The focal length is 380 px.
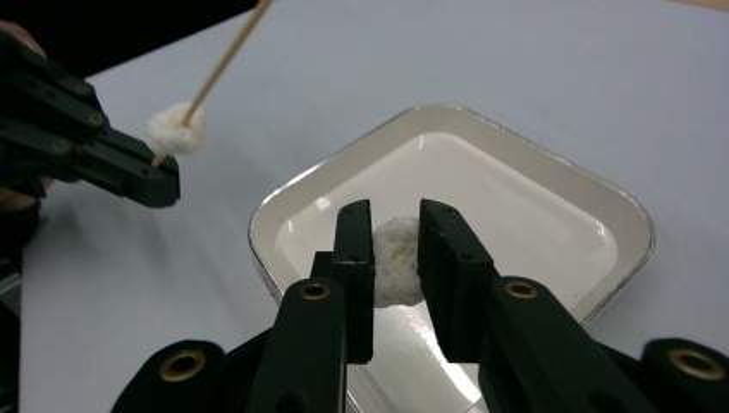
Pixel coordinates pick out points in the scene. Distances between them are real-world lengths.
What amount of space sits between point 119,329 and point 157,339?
0.03m

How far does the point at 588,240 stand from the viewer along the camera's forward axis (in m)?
0.17

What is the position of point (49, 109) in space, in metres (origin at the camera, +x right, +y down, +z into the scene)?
(-0.130, -0.040, 0.153)

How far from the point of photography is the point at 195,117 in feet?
0.48

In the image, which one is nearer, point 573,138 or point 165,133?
point 165,133

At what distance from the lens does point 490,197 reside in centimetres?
20.3

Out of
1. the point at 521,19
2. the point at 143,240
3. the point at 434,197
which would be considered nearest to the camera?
the point at 434,197

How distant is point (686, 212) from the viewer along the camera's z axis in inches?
7.01

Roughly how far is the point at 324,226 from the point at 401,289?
0.13m

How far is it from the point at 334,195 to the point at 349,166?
0.067 ft

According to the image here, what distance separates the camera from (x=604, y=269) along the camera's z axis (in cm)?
16.4

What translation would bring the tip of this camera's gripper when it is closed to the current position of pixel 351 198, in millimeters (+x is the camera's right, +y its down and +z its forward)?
(-16, -11, 109)

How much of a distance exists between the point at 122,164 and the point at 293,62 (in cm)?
23.1

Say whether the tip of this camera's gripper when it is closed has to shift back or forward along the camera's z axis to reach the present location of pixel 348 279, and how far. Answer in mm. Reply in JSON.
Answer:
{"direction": "back", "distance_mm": 39}

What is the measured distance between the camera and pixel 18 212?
21.3 cm

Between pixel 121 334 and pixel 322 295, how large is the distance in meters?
0.18

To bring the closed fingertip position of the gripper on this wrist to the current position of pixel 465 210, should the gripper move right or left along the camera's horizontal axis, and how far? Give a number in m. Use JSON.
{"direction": "right", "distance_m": 0.045}

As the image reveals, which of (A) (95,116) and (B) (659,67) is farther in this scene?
(B) (659,67)

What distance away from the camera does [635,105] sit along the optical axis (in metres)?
0.23

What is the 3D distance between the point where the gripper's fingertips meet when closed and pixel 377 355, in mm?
72

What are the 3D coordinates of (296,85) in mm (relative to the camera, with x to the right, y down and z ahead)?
(-58, -105, 325)

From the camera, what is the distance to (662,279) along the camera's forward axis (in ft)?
0.52

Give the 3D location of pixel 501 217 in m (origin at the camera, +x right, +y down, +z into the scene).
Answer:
(0.071, 0.006, 0.193)

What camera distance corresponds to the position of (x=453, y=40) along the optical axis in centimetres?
32.7

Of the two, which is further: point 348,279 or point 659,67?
point 659,67

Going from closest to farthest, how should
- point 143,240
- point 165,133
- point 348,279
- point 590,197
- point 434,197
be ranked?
point 348,279
point 165,133
point 590,197
point 434,197
point 143,240

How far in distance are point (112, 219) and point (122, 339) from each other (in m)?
0.10
